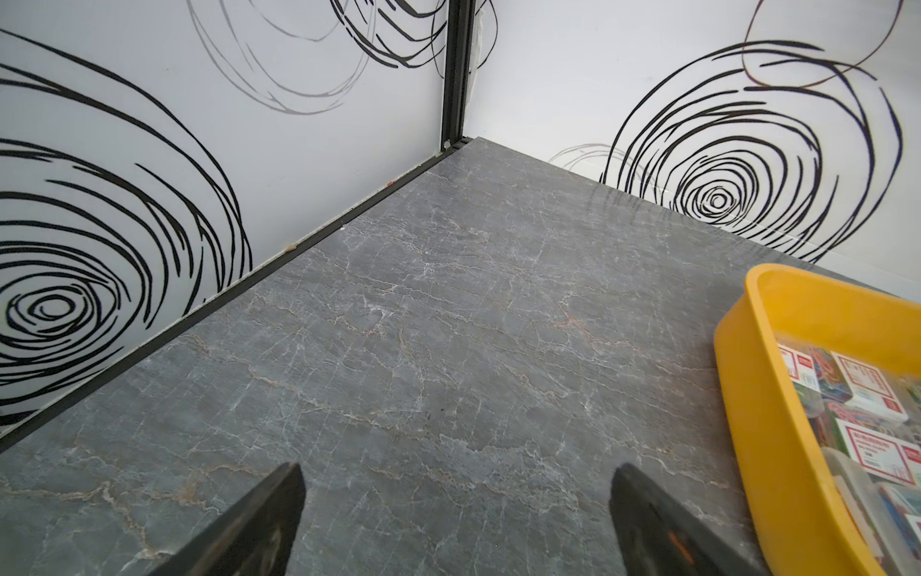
For alignment with the box seen at (747, 399), the direction of travel is right.
The approach depth from the fingertips to the box seen at (747, 399) is about 10.9cm.
